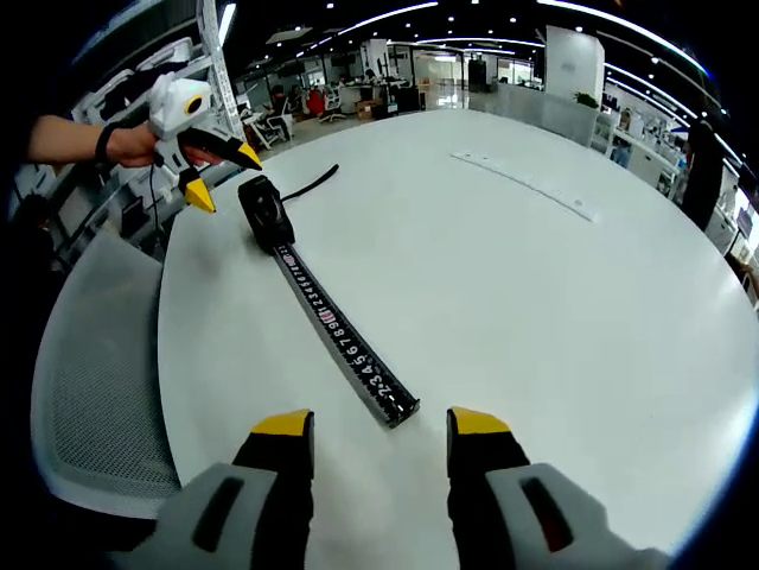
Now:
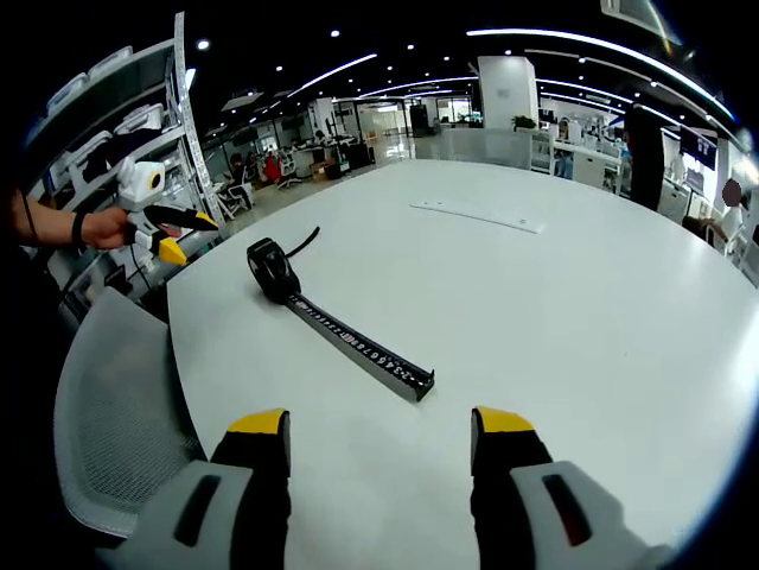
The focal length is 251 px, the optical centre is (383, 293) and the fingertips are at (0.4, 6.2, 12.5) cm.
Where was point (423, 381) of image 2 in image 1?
[404, 406]
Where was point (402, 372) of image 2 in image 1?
[381, 384]
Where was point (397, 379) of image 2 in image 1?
[371, 395]
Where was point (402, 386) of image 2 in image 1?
[375, 408]
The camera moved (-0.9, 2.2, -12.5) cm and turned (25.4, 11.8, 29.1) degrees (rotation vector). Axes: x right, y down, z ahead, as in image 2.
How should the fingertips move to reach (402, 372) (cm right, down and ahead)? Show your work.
Match in image 1: (381, 384)
Lens distortion: small
Corrected for the turn = (381, 384) rotated by (-25.4, -11.8, -29.1) degrees = (415, 541)
Parallax in y = 541 - 372 = 169 px
Pixels from centre = 541 - 293 = 248 px
Depth = (focal length * move down - pixels from centre * move ahead) / parallax = (251 * 2.2 - 248 * (-12.5)) / 169 = (552.2 - (-3100)) / 169 = 3652.2 / 169 = 21.6 cm
Right of the camera ≈ 1.7 cm
Down from the camera ≈ 7.1 cm
Offset = (right, down, depth) - fingertips = (1.7, 7.1, 21.6) - (0.4, 6.2, 12.5) = (1.3, 0.9, 9.1) cm
Would closing now pinch that exact spot? no
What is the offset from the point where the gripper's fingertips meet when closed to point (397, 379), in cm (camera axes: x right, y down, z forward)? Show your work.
Match in image 1: (371, 395)
Lens distortion: small
Corrected for the turn = (371, 395) rotated by (-25.4, -11.8, -29.1) degrees = (412, 568)
Parallax in y = 568 - 379 = 189 px
Pixels from centre = 568 - 293 = 275 px
Depth = (focal length * move down - pixels from centre * move ahead) / parallax = (251 * 2.2 - 275 * (-12.5)) / 189 = (552.2 - (-3437.5)) / 189 = 3989.7 / 189 = 21.1 cm
Right of the camera ≈ 1.2 cm
Down from the camera ≈ 7.6 cm
Offset = (right, down, depth) - fingertips = (1.2, 7.6, 21.1) - (0.4, 6.2, 12.5) = (0.8, 1.4, 8.6) cm
Would closing now pinch that exact spot? no
